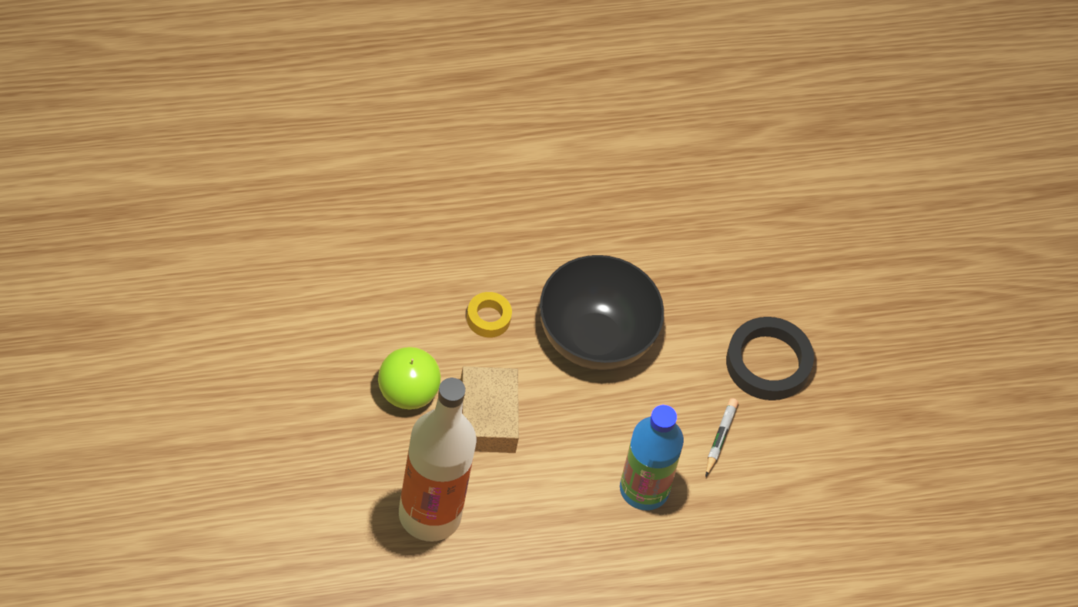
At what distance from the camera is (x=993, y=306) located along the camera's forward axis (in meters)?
5.04

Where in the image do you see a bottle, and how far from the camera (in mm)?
(652, 460), 4736 mm

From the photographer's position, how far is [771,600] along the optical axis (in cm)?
479.8

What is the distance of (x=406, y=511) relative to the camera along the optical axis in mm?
4762

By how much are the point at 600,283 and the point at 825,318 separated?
28.7 cm

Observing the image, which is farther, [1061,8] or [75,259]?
[1061,8]

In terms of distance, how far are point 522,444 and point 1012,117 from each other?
82.3 centimetres

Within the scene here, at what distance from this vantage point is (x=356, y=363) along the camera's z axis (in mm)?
4905

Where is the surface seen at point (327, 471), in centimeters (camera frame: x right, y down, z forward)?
(-25.4, 20.2, 482.3)

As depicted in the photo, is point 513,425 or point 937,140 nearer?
point 513,425

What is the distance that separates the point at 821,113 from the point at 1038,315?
0.39 m

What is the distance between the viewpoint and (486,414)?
4.84m

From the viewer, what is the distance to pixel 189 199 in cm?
499.9

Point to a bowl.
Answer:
(600, 311)

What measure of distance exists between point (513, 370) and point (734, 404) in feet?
0.90

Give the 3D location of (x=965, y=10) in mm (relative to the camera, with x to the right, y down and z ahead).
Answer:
(561, -385, 5278)

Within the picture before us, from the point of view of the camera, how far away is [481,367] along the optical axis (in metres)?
4.88

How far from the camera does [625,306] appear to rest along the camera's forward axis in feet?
16.31
